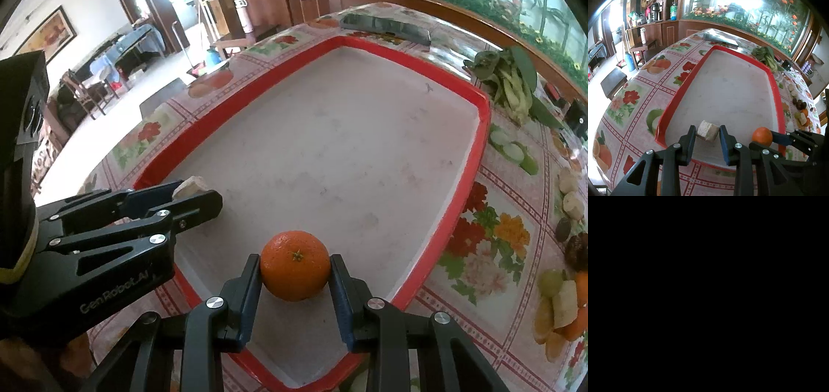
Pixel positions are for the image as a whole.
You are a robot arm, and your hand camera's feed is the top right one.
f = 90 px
Please work out how wide the pale fruit chunk @ 707,133 is.
Answer: 2.5 centimeters
Judging from the image, how far is the pale fruit chunk @ 707,133 from the red tray @ 774,84?
Answer: 22.6 centimeters
